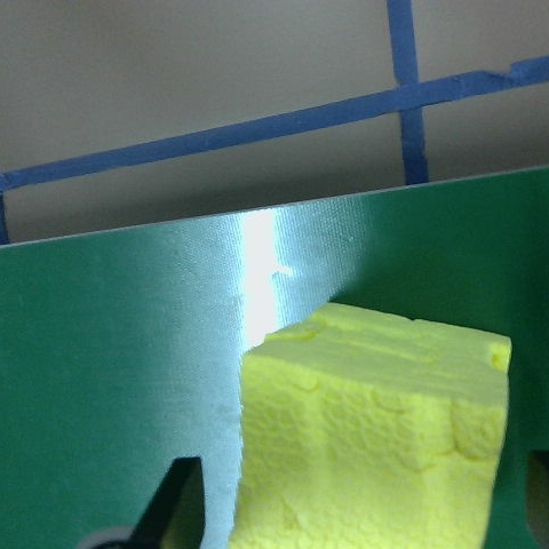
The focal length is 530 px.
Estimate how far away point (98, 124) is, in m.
0.281
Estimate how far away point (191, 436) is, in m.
0.201
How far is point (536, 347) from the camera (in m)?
0.160
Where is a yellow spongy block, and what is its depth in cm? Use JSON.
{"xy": [376, 411], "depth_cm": 12.6}
